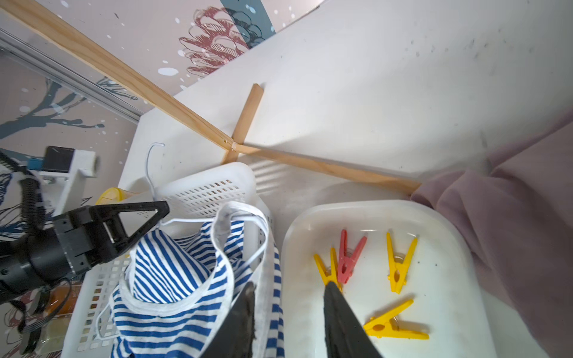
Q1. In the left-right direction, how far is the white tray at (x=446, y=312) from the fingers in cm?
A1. right by 14.5

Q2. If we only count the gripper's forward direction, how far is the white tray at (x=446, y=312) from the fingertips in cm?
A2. 5.1

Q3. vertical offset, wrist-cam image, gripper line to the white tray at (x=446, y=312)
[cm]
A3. down by 9.8

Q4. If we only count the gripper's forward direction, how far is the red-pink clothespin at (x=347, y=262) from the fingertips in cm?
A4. 10.6

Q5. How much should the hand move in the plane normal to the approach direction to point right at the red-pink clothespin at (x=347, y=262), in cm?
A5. right by 6.8, down by 10.0

